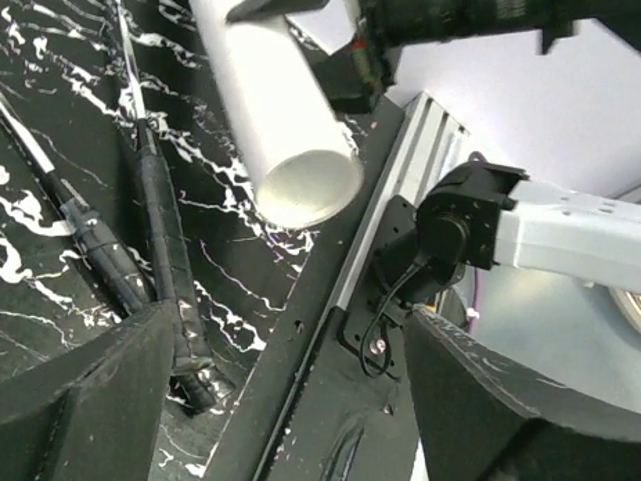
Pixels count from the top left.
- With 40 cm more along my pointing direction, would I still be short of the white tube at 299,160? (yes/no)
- No.
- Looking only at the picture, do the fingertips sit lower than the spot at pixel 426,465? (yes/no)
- No.
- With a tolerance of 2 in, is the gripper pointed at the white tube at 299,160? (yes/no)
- No.
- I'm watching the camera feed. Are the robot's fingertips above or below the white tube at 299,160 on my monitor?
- Below.
